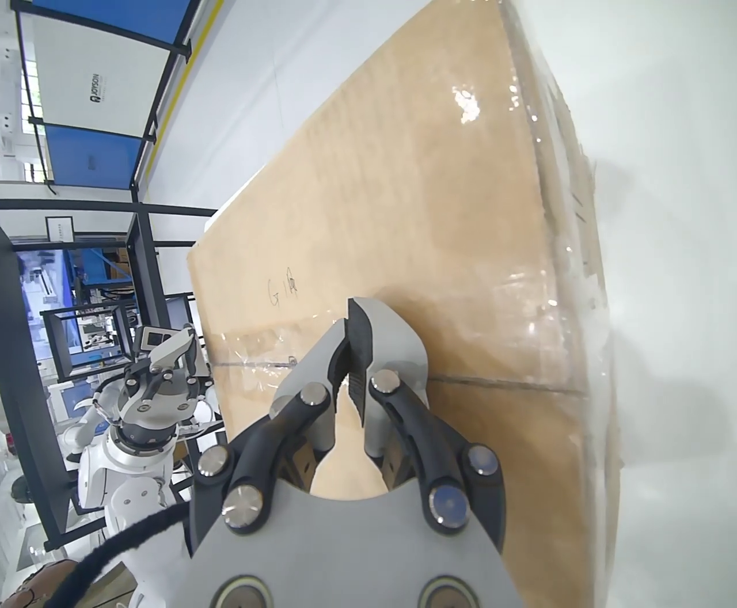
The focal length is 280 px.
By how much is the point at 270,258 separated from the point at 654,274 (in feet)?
0.80

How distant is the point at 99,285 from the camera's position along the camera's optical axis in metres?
2.66

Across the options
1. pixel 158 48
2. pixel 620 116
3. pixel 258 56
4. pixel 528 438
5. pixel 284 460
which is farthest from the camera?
pixel 158 48

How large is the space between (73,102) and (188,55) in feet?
3.78

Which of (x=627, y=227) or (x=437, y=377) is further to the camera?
(x=627, y=227)

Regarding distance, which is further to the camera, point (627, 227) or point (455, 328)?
point (627, 227)

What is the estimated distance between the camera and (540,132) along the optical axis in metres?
0.07

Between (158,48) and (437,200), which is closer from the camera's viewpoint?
(437,200)

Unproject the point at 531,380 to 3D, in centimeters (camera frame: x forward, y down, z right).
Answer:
(8.5, 2.4, 5.4)

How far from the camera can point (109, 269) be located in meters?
2.88

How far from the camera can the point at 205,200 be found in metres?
2.06

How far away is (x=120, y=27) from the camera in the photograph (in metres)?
1.67

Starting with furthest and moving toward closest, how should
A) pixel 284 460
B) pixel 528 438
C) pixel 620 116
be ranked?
pixel 620 116 → pixel 528 438 → pixel 284 460

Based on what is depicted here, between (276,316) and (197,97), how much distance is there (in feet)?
8.72

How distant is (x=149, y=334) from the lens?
351 millimetres

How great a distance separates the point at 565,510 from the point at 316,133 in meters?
0.18

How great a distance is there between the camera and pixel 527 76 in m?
0.07

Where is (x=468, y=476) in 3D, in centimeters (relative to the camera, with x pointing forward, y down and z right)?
(6.3, 3.9, 2.5)

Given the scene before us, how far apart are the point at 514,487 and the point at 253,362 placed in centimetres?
19.1

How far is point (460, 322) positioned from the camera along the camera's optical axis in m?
0.10

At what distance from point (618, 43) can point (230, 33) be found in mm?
2310

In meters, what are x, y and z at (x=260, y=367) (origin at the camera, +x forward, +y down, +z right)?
(0.217, 0.048, -0.077)

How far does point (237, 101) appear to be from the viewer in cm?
157.7
